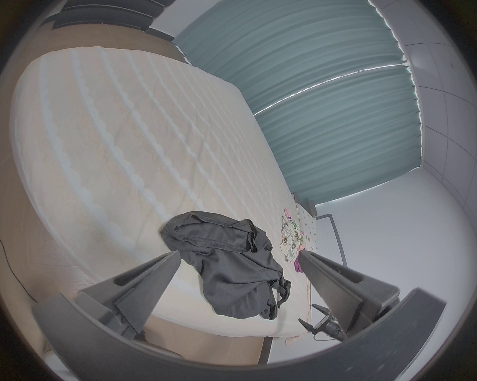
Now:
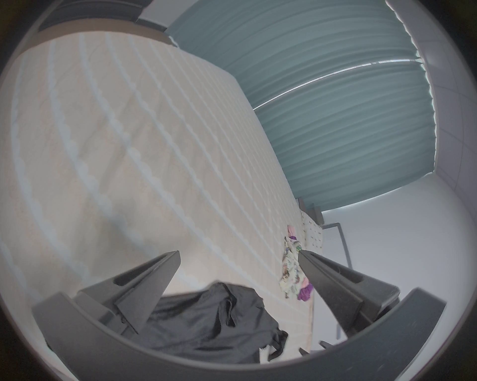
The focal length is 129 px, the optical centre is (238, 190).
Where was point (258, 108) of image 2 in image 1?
[259, 114]
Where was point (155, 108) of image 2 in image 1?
[209, 120]
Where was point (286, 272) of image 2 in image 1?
[285, 239]
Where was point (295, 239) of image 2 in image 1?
[291, 219]
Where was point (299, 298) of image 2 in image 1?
[296, 268]
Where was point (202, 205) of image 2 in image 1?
[236, 176]
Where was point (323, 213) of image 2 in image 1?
[316, 206]
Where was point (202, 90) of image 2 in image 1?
[225, 105]
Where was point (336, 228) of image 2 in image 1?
[328, 218]
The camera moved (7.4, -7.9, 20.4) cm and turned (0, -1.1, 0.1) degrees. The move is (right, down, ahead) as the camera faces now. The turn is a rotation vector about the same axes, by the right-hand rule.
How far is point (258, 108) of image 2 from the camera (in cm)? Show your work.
In image 1: (259, 114)
Lens distortion: too large to triangulate
Depth ≈ 125.0 cm
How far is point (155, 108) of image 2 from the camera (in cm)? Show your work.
In image 1: (209, 120)
Lens distortion: too large to triangulate
Depth ≈ 20.3 cm
